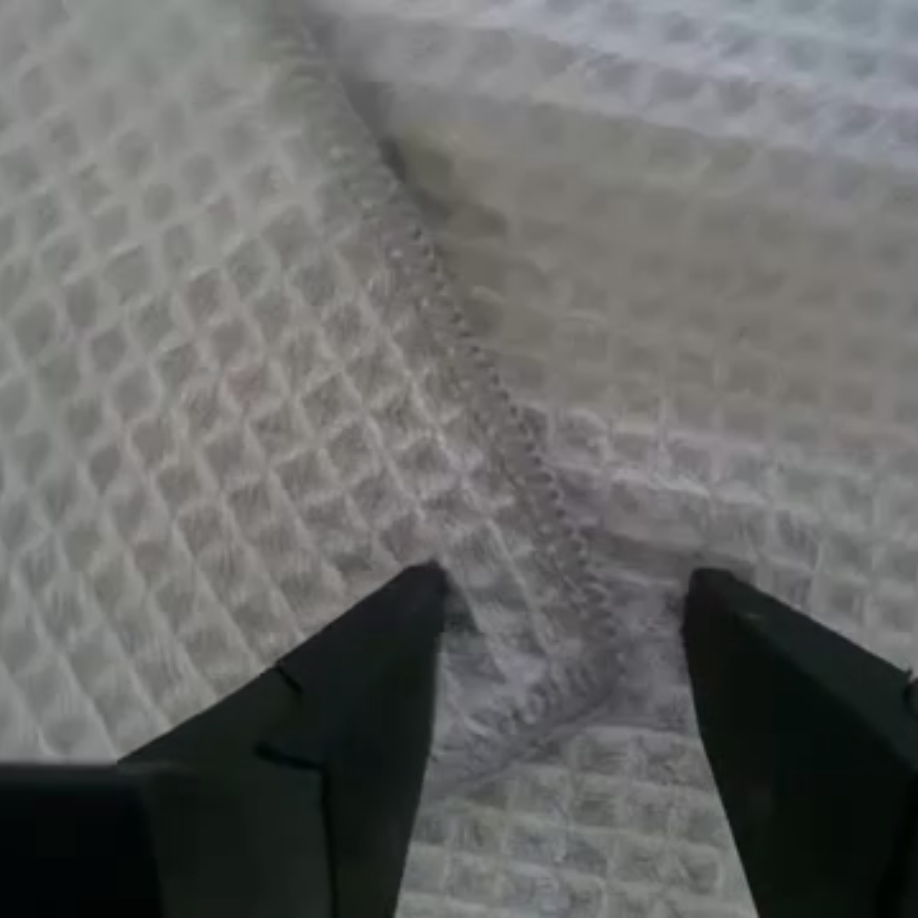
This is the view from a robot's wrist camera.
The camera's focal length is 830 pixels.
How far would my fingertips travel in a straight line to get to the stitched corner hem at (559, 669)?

8 mm

